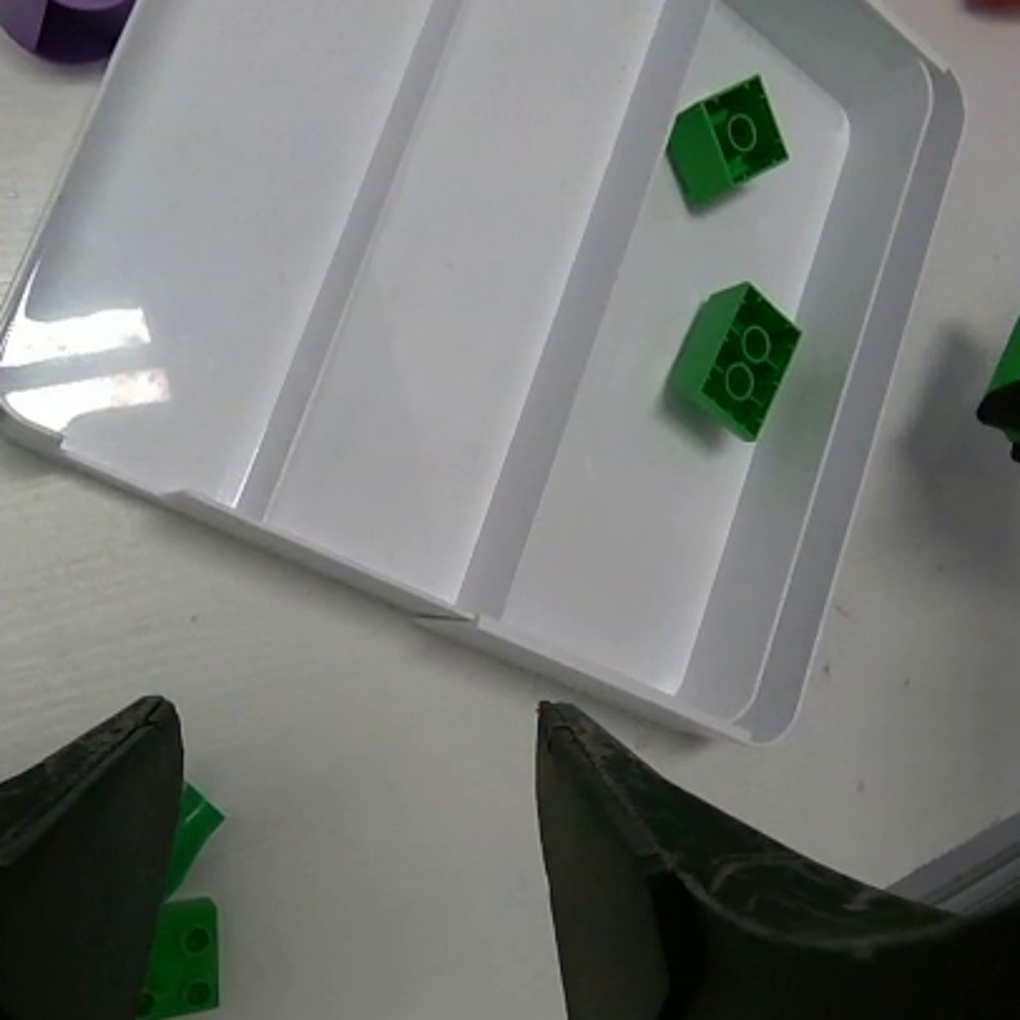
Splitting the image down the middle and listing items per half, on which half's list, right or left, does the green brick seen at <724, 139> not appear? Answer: Left.
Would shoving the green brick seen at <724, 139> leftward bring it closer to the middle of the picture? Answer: Yes.
